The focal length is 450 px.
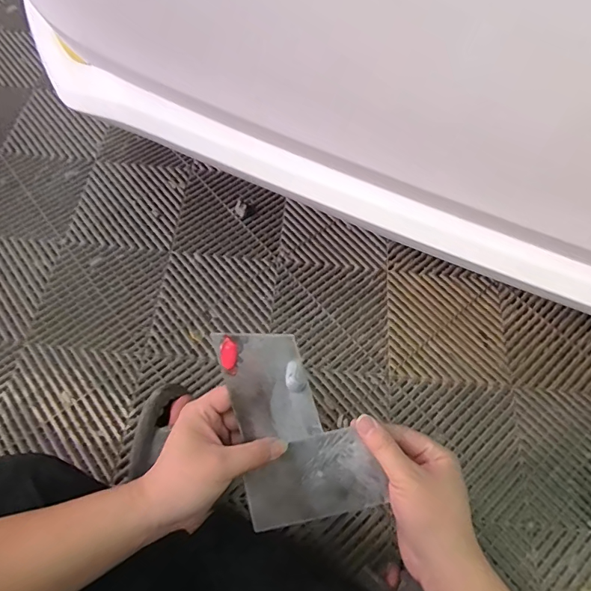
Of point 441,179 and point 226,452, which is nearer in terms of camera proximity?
point 226,452

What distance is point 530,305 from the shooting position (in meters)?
0.813

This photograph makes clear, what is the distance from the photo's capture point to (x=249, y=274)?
83.3 centimetres

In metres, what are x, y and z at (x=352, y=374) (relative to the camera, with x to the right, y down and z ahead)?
(0.096, 0.133, 0.750)

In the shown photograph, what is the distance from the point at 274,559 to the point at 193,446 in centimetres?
23.6

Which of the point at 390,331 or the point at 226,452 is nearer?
the point at 226,452

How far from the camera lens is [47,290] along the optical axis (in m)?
0.804

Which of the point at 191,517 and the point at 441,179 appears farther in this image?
the point at 441,179

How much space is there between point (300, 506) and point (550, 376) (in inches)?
21.56

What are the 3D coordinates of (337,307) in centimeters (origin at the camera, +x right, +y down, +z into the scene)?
(7.5, 2.2, 80.4)

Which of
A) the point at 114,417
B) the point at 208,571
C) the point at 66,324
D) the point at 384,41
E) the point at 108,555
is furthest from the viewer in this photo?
the point at 66,324

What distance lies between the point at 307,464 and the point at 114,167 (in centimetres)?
77.6

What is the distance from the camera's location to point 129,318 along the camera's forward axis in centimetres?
78.2

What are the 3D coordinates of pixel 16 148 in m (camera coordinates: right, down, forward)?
(-0.586, -0.309, 0.939)

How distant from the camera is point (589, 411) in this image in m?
0.724

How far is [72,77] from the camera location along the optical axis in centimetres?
52.1

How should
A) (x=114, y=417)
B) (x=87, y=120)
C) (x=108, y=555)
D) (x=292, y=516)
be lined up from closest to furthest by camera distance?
(x=108, y=555) → (x=292, y=516) → (x=114, y=417) → (x=87, y=120)

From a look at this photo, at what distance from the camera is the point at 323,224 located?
885 millimetres

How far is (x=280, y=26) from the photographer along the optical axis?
1.732 feet

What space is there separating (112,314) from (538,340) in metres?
0.749

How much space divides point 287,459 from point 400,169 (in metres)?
0.480

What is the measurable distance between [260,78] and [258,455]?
0.455m

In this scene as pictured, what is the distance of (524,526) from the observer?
0.645 meters
